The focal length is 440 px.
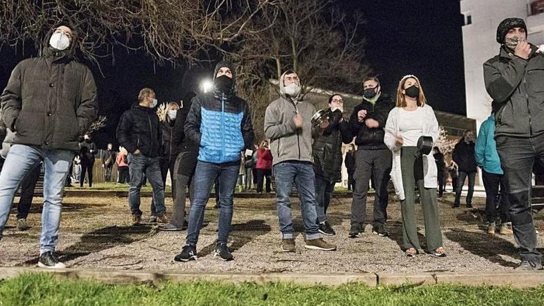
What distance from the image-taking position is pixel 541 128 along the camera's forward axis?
12.9 feet

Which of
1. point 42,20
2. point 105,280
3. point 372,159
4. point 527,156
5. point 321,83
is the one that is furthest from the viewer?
point 321,83

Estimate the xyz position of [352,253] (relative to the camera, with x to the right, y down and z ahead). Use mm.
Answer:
(887, 1114, 4828)

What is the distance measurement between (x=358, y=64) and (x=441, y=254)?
21.1m

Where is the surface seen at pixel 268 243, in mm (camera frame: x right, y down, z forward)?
(-42, 1135, 5499)

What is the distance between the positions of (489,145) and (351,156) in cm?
1127

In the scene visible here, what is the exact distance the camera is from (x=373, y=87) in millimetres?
6293

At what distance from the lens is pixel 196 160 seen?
6.52m

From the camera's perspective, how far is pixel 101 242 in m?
5.26

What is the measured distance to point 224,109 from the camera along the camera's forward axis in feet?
15.2

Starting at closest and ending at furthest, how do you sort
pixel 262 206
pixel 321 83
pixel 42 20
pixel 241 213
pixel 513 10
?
pixel 42 20, pixel 241 213, pixel 262 206, pixel 321 83, pixel 513 10

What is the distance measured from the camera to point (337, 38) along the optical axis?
2415 cm

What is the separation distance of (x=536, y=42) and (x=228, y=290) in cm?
4522

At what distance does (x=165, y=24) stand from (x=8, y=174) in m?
4.04

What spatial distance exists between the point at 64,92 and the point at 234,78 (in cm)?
167

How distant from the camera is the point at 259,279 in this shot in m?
3.44

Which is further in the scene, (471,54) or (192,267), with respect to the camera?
(471,54)

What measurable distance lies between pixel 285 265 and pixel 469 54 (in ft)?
155

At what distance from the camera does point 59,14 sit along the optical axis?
23.7ft

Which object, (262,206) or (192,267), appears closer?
(192,267)

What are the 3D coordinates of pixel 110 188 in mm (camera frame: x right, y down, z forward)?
(-5924, 1316, 16078)

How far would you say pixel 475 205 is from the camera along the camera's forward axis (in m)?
12.6

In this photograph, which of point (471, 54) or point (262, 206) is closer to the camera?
point (262, 206)
